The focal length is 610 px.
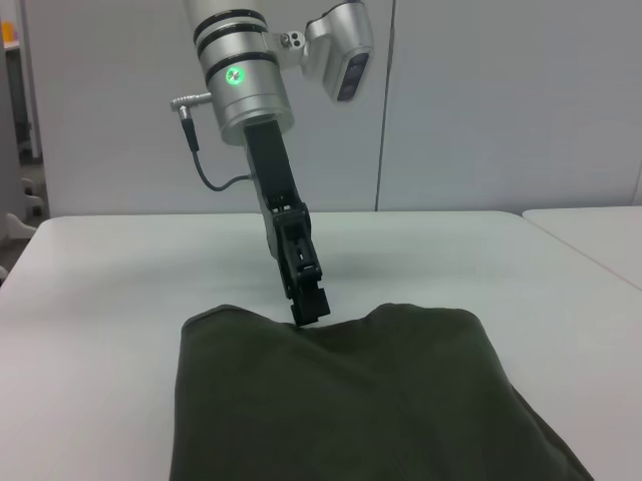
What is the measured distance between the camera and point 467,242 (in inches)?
27.86

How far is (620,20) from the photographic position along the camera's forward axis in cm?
77.8

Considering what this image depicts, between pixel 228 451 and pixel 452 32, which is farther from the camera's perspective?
pixel 452 32

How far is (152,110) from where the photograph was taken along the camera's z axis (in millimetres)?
699

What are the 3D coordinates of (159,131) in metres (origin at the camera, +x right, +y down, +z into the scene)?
(-0.194, -0.128, 0.710)

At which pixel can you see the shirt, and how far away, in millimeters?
[350,402], 388 millimeters

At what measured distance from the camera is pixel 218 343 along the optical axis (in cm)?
44.6

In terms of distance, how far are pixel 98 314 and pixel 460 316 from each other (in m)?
0.296

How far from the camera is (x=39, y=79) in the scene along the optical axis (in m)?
0.665

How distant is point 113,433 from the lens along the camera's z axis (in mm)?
366

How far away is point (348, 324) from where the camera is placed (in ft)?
1.604

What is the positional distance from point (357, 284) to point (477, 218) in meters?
0.275

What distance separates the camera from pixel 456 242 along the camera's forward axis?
27.80 inches

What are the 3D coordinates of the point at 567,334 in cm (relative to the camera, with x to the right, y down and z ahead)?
(19.9, 7.6, 50.6)

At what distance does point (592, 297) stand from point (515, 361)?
16.3 cm

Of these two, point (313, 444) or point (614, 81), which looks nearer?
point (313, 444)

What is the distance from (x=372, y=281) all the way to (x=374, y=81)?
277 millimetres

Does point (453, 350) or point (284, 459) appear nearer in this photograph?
point (284, 459)
